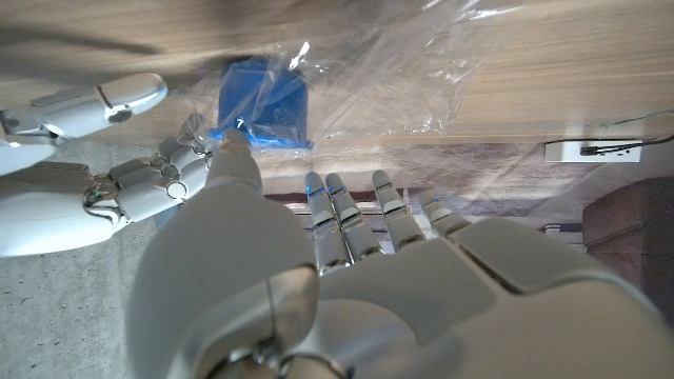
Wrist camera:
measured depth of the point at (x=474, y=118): 33.6 centimeters.
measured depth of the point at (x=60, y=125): 13.2 centimeters.
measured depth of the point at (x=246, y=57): 15.5 centimeters.
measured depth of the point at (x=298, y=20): 11.7 centimeters.
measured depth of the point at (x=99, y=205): 16.5 centimeters.
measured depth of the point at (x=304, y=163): 81.3 centimeters.
